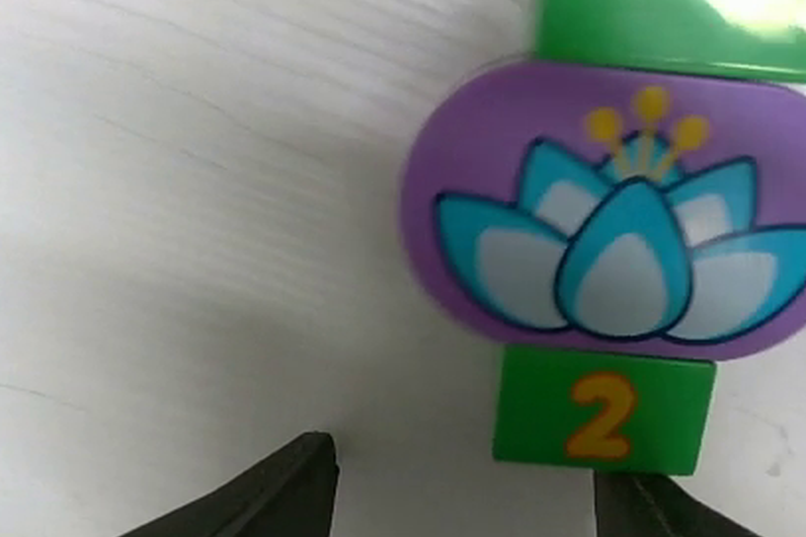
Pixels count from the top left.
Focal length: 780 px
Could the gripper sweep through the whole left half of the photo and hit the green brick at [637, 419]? no
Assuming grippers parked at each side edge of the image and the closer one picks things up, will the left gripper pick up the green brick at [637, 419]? no
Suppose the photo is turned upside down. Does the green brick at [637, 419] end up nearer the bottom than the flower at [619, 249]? no
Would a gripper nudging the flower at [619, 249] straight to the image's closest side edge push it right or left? right
